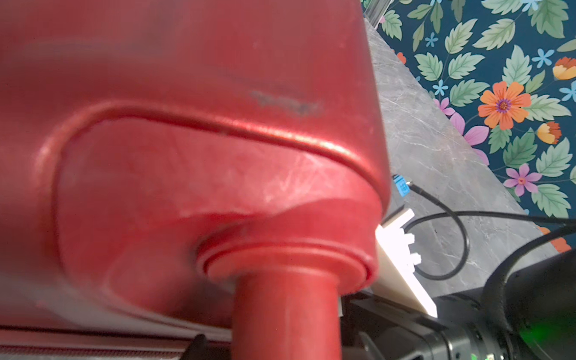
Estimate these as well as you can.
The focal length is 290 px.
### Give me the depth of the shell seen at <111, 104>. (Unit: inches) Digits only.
2.0

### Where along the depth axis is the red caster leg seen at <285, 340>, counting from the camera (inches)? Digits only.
2.2

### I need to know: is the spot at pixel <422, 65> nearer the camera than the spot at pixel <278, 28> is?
No

